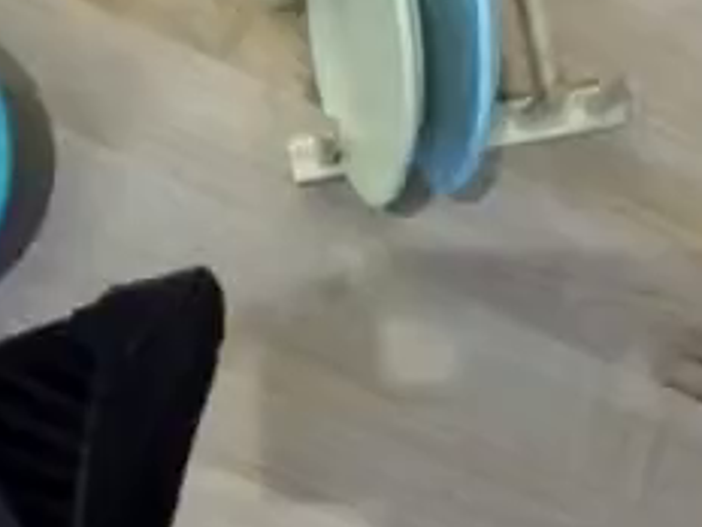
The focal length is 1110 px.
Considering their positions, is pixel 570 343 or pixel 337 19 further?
pixel 570 343

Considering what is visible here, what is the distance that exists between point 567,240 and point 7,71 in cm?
21.5

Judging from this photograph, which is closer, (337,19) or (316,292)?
(337,19)

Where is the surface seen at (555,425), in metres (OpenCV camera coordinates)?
(0.078, 0.062, 0.418)

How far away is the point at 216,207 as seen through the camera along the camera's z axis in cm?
41.4

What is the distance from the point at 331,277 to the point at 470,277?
0.052 m

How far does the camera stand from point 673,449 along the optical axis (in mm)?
420

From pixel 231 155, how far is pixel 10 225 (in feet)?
0.268

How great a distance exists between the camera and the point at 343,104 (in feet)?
1.234

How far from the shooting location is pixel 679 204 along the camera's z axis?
1.384 feet

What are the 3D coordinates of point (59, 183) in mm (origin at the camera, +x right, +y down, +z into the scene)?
(-104, -29, 412)

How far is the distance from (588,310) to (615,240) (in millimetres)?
29

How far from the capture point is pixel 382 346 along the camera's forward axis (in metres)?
0.416

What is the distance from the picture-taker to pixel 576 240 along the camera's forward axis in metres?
0.420

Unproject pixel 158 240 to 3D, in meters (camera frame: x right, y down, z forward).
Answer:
(-0.069, -0.009, 0.413)

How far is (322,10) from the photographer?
1.257 feet

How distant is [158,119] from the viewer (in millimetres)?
414

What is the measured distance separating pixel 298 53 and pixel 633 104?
13.1 centimetres

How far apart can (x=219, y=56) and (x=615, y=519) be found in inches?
9.06

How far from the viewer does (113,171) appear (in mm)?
413
